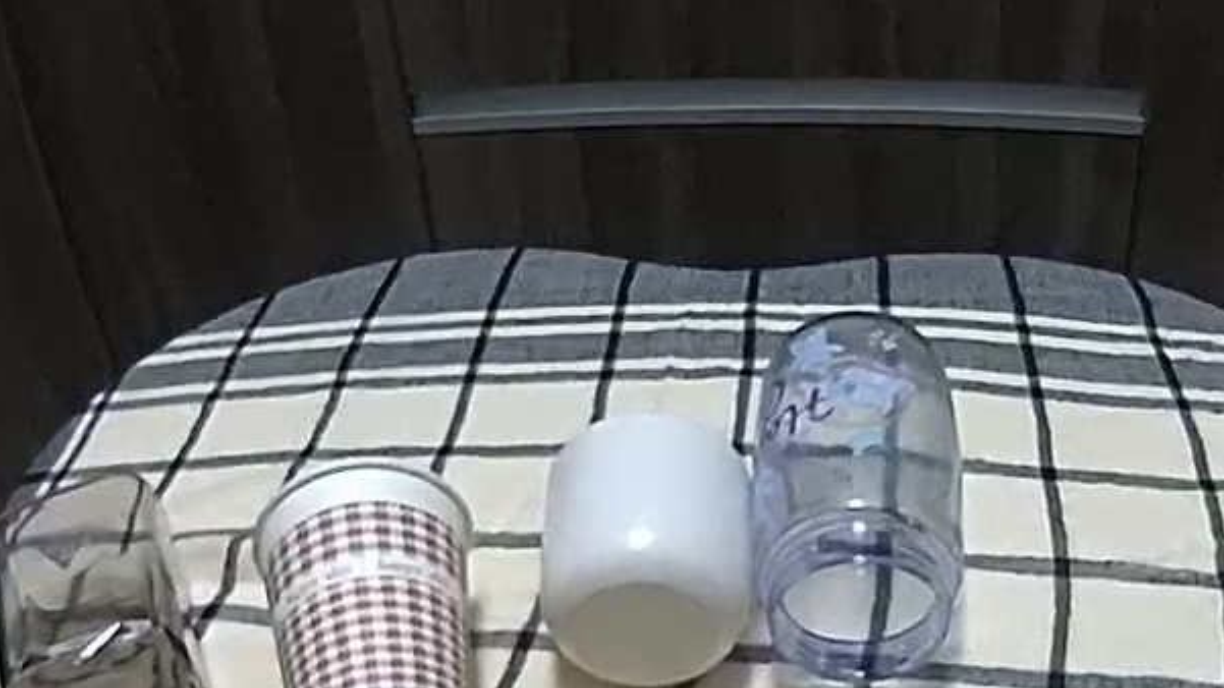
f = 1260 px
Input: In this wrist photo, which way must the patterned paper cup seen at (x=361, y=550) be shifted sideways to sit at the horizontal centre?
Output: Right.
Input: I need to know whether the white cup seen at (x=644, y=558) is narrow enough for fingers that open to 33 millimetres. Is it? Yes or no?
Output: No.
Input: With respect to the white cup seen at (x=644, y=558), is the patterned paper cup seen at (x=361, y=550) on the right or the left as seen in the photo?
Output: Left.
